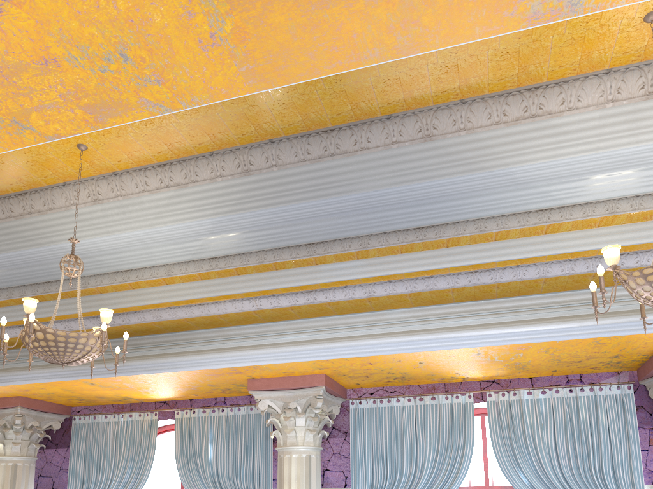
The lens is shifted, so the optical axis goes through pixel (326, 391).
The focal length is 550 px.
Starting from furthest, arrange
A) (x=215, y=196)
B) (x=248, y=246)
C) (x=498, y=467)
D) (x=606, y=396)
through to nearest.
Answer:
(x=498, y=467)
(x=606, y=396)
(x=248, y=246)
(x=215, y=196)

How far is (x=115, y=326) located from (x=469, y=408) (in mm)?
4580

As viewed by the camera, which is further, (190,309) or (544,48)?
(190,309)

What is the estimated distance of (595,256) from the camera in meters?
4.99

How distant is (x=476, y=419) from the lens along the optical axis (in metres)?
7.71

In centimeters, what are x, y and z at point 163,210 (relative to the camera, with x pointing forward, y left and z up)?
(547, 163, 181)

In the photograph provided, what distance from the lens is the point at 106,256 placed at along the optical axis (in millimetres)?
6094

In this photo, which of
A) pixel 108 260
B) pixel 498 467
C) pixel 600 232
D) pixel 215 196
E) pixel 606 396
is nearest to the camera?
pixel 600 232

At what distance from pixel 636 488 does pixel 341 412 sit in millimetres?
3777

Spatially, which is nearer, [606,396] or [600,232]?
[600,232]

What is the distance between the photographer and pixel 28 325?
4316 mm

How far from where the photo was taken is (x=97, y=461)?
28.7 ft

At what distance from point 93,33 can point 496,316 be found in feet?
15.4

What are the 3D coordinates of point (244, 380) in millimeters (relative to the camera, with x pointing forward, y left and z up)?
(7164, 1075, 140)

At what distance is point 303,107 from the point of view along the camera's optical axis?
455 centimetres

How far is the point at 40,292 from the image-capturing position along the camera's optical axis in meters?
6.45

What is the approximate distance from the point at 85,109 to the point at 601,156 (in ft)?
13.2

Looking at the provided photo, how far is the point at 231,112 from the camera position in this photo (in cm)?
460

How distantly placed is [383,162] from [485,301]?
75.8 inches

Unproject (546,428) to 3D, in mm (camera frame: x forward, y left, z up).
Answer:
(6840, -2760, -473)

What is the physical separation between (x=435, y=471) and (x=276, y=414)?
2.20m

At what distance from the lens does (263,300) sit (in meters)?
5.98

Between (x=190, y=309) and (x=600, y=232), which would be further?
(x=190, y=309)
